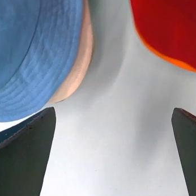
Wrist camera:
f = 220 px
Measured against the claw, the rim edge shows at (82,58) lies left.
Measured sideways from the fingers, the position of the blue hat at (0,23) is 3.4 inches to the left.
The z-distance from the camera to the blue hat at (0,23) is 6.8 inches.
For the fingertips to be even with the rim edge shows at (82,58), the arm must advance 3.9 inches.
